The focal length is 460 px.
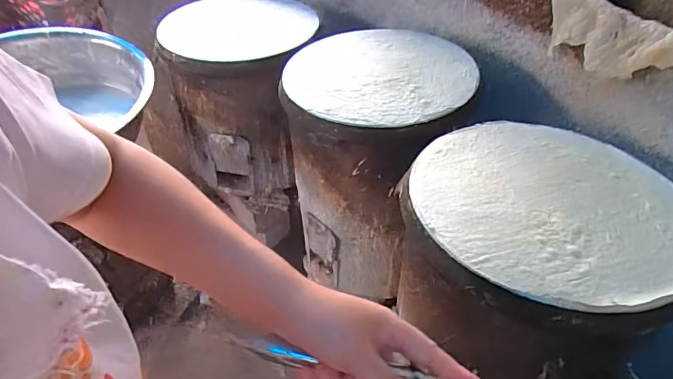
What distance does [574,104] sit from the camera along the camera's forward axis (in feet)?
3.063

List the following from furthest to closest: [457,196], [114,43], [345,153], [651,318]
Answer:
[114,43]
[345,153]
[457,196]
[651,318]

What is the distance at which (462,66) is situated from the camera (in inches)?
35.44

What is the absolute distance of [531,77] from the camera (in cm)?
98.4

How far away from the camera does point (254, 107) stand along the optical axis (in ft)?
3.498

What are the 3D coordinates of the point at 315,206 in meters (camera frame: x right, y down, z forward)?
(-0.046, 0.036, 0.989)

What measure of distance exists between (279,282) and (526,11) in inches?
33.30

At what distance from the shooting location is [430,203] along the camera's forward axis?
24.73 inches

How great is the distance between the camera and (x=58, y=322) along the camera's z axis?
16.8 centimetres

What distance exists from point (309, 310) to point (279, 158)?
852 millimetres

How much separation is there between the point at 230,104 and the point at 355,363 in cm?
83.9

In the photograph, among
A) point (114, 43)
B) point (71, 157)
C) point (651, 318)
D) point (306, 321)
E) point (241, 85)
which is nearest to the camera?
point (71, 157)

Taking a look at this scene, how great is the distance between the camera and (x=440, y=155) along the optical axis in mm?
715

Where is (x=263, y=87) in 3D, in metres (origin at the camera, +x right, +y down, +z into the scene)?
(-0.164, -0.229, 1.027)

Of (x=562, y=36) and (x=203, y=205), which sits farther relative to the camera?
(x=562, y=36)

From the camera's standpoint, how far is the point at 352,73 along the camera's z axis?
875 mm

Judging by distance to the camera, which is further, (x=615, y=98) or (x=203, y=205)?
(x=615, y=98)

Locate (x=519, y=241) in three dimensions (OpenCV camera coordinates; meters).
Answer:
(0.226, 0.063, 0.570)

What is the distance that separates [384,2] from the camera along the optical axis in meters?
1.165

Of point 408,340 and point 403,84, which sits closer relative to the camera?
point 408,340

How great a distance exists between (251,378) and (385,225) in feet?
2.221

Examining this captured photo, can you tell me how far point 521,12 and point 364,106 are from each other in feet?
1.362

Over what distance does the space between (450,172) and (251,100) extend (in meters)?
0.549
